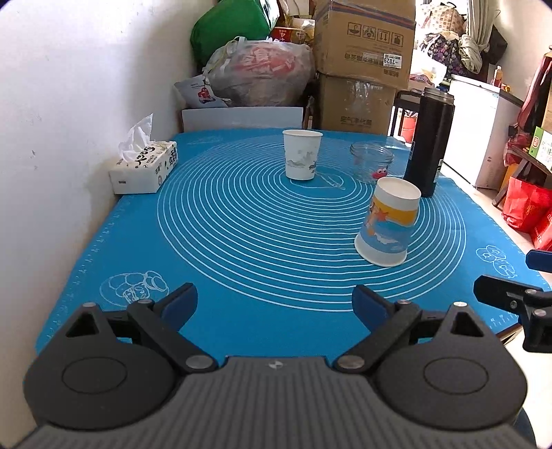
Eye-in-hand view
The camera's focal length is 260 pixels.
(1) Who's farther from the camera here, the spot at column 134, row 325 or the spot at column 486, row 235?
Solution: spot at column 486, row 235
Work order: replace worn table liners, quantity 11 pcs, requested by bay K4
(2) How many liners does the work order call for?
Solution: 11 pcs
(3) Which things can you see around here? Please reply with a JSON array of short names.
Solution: ["tissue box", "paper cups", "clear glass or cup", "tall black bottle", "cardboard boxes", "plastic bags", "blue table", "black gripper"]
(4) For this image, determine the depth of the tissue box at column 145, row 166. I need it in millimeters. Leave out the unit.
Solution: 365
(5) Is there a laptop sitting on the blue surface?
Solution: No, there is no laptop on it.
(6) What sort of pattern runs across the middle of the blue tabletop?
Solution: Thin white curved lines
